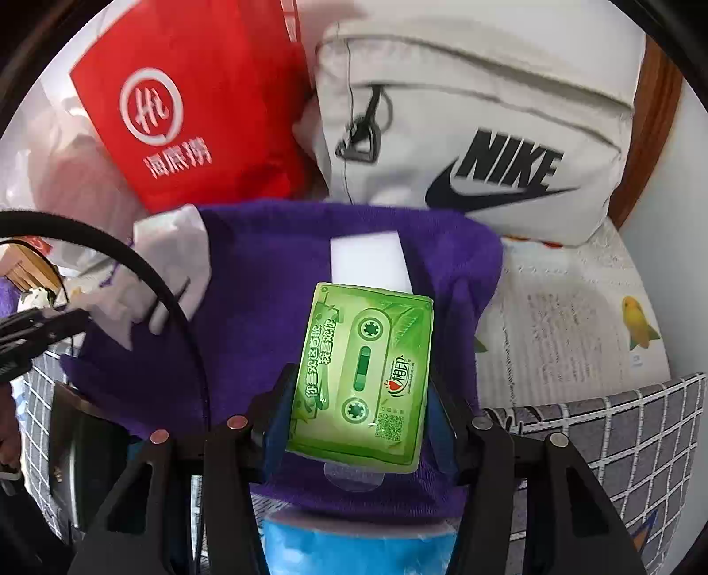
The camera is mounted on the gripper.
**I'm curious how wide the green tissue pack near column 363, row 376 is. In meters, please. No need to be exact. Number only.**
0.05

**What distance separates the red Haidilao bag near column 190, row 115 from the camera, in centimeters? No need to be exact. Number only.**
16

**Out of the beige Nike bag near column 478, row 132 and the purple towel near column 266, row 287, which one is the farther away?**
purple towel

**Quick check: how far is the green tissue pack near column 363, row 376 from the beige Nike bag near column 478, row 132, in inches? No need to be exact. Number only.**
7

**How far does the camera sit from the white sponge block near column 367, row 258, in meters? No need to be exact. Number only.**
0.18

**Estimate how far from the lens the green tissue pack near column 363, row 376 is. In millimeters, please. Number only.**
101

